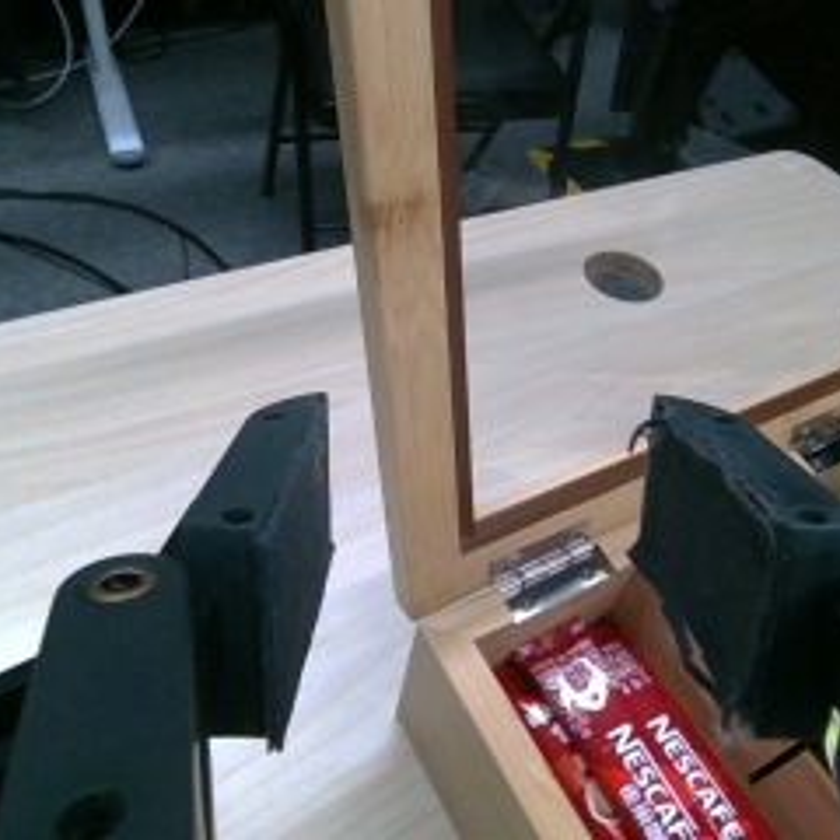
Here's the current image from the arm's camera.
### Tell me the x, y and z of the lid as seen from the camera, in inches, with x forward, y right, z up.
(8.4, 1.1, 0.7)

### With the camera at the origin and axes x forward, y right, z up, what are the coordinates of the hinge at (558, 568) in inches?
(9.5, 1.6, -1.8)

